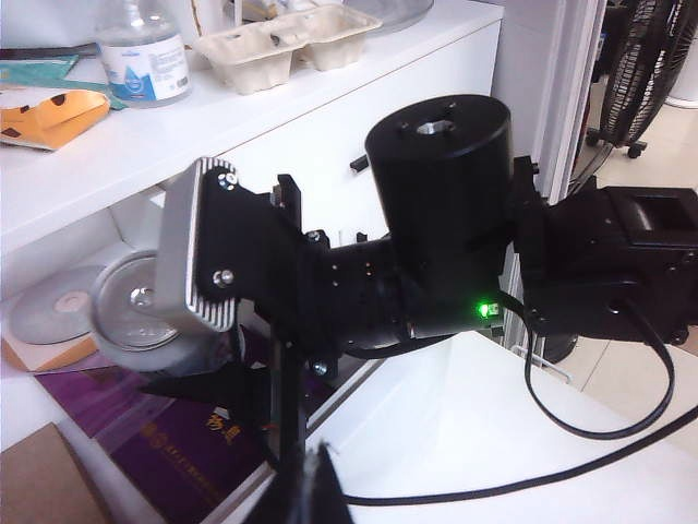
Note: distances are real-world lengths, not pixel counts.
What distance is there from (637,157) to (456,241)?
9.665 ft

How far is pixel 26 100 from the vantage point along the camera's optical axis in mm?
431

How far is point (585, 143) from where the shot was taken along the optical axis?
278.1 cm

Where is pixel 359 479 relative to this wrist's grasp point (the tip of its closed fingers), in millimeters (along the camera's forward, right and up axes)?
(222, 10, -100)

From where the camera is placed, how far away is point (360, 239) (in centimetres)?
74.7

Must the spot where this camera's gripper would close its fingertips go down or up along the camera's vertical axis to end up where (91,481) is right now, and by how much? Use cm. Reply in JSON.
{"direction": "down", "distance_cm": 12.0}

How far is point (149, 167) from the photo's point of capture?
43.4 cm

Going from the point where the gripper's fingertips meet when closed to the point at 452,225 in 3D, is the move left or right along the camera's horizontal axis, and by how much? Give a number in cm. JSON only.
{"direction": "right", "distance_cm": 4.6}

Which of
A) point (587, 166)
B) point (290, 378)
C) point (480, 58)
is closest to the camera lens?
point (290, 378)

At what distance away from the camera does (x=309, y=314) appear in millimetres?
238

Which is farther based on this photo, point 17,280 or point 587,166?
point 587,166

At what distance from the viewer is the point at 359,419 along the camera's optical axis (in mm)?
272

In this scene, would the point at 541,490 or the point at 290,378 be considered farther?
the point at 541,490

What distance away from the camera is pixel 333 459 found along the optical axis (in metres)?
0.26

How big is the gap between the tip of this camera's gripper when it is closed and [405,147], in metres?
0.13

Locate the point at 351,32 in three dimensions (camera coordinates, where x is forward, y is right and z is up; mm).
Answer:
(571, -8, 265)

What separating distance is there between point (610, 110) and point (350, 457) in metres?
1.16

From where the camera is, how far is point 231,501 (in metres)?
0.25

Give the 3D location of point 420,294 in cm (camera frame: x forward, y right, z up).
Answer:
(23.3, 2.9, -1.5)

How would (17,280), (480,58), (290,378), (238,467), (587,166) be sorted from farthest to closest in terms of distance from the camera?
1. (587,166)
2. (480,58)
3. (17,280)
4. (238,467)
5. (290,378)

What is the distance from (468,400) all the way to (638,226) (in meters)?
0.47

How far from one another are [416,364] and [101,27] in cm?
43.6

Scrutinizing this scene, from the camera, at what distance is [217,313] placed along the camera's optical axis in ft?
0.61

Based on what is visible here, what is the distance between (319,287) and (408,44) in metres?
0.54

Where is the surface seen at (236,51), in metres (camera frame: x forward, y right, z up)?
(0.548, -0.135, 0.233)

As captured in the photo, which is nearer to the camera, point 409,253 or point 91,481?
point 409,253

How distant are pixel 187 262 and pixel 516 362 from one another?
570 millimetres
